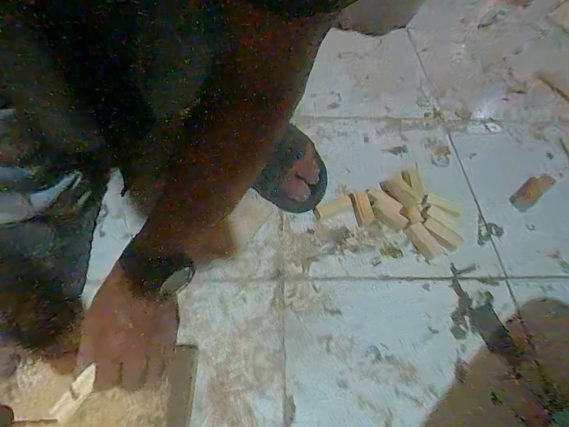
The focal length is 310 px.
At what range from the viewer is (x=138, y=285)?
0.35 m

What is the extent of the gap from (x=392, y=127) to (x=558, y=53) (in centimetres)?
23.0

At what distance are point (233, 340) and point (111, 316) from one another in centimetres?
13.5

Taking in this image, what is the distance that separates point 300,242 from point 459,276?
0.21 meters

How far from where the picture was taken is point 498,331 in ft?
1.22

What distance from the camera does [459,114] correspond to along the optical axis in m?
0.57

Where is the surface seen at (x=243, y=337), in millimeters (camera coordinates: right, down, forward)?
(-48, 146, 370)

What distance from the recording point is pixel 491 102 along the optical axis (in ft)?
1.93

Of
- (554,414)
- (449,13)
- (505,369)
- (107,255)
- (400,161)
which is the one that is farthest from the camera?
(449,13)

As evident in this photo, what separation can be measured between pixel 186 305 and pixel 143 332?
0.06 metres

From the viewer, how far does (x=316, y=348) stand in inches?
14.22

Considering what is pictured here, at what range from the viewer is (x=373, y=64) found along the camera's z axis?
644mm

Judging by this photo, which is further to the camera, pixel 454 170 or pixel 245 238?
pixel 454 170

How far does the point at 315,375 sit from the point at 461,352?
17.1cm

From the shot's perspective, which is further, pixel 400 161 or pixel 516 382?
pixel 400 161

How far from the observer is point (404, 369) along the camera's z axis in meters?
0.35

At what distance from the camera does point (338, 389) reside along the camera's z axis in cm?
34.4

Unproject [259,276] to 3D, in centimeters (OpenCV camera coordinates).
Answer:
(-3.2, 8.2, 40.6)

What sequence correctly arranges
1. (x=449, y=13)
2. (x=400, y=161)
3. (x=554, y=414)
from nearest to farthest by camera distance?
(x=554, y=414)
(x=400, y=161)
(x=449, y=13)

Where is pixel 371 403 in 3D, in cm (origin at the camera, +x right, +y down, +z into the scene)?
(9.4, 20.4, 33.8)

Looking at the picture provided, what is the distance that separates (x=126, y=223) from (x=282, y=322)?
258 mm

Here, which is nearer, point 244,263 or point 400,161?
point 244,263

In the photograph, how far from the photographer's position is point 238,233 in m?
0.44
